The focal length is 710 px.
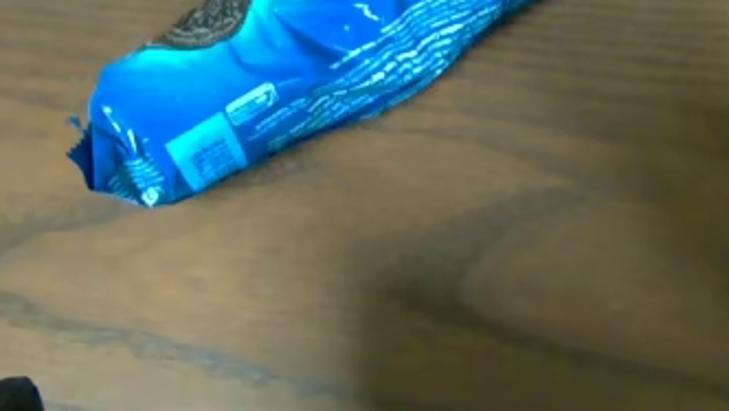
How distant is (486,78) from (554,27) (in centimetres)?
2.9

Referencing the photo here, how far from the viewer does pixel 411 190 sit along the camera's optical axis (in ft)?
0.691

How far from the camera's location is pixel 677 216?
0.202 m

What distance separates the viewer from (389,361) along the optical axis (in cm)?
19.5

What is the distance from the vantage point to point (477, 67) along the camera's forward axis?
22.3 centimetres

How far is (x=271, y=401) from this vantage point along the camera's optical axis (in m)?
0.194

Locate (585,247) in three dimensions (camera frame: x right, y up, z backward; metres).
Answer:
(0.062, -0.012, -0.201)

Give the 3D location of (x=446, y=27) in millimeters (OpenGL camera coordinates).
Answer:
(24, 51, -202)

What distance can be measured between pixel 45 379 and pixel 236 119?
9.0cm

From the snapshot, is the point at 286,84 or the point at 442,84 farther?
the point at 442,84

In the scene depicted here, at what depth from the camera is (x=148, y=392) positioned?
197 millimetres

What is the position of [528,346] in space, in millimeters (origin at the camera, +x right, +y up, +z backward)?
(44, -38, -193)

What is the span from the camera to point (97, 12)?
24.1 cm

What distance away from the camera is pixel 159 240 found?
212 millimetres

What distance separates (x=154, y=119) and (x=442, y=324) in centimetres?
9.3

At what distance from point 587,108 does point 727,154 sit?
1.68 inches

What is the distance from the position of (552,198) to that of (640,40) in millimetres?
62

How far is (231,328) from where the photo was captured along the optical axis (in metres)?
0.201

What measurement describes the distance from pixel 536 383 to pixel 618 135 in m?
0.078

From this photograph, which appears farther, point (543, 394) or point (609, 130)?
point (609, 130)
